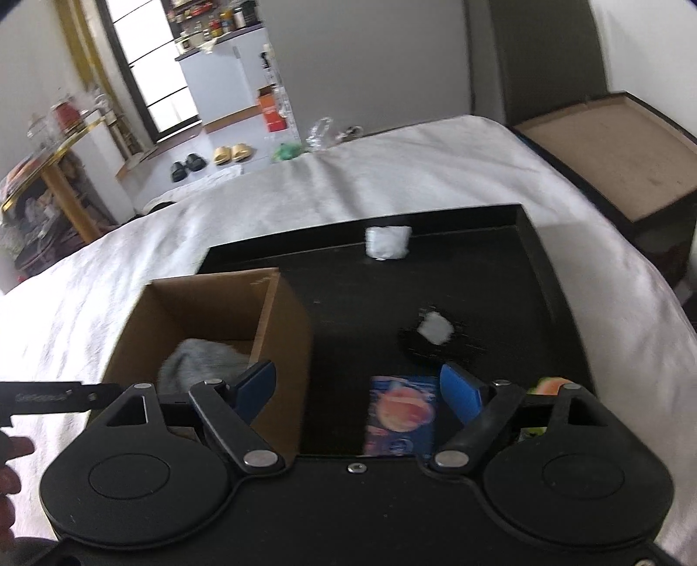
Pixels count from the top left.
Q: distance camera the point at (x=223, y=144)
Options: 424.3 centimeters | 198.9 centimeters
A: 198.9 centimeters
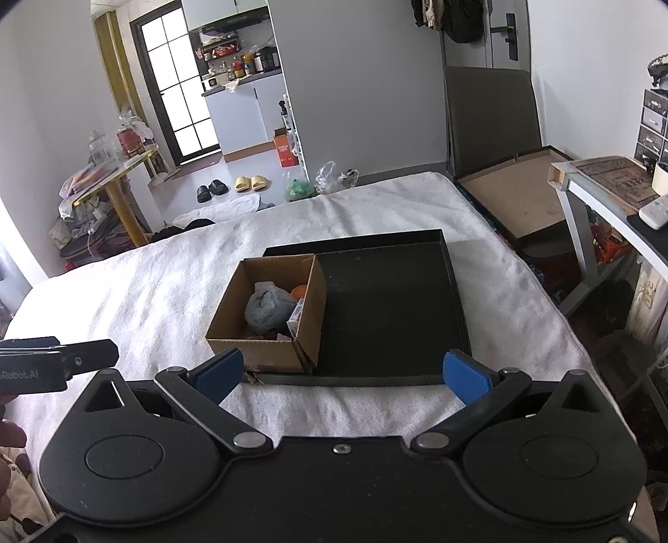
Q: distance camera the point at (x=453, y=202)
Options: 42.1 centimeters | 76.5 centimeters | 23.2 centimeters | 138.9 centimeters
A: 76.5 centimeters
